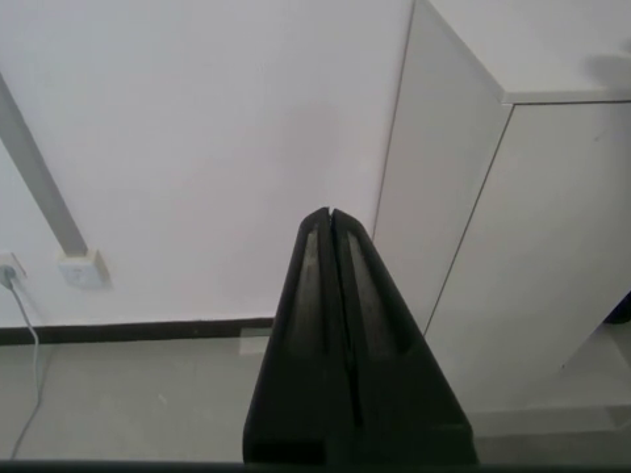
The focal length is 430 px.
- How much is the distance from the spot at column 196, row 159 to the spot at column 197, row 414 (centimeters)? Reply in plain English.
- distance from the spot at column 196, row 159 to the spot at column 197, row 414 is roughly 52.2 centimeters
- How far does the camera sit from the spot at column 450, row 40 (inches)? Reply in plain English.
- The spot at column 450, row 40 lies at roughly 15.8 inches from the camera.
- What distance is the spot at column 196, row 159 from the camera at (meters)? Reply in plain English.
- The spot at column 196, row 159 appears at a camera distance of 0.634 meters.
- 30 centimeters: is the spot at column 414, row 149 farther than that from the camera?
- yes
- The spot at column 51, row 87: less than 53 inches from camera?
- yes
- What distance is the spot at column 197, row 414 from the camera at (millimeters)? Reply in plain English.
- Seen from the camera, the spot at column 197, row 414 lies at a depth of 850 millimeters.
